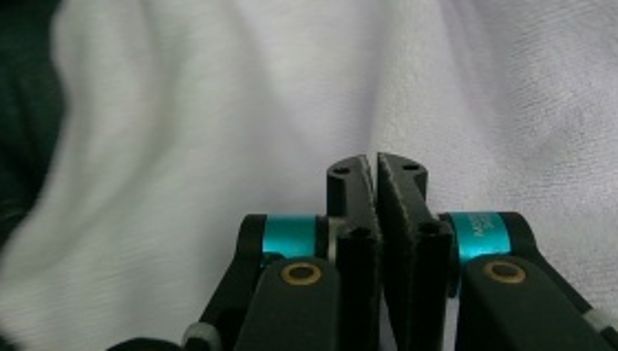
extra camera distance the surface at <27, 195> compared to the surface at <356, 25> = 99 millimeters
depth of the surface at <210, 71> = 149 millimeters
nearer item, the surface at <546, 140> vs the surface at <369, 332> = the surface at <369, 332>
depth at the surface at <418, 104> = 149 millimeters
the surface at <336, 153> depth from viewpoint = 147 millimeters
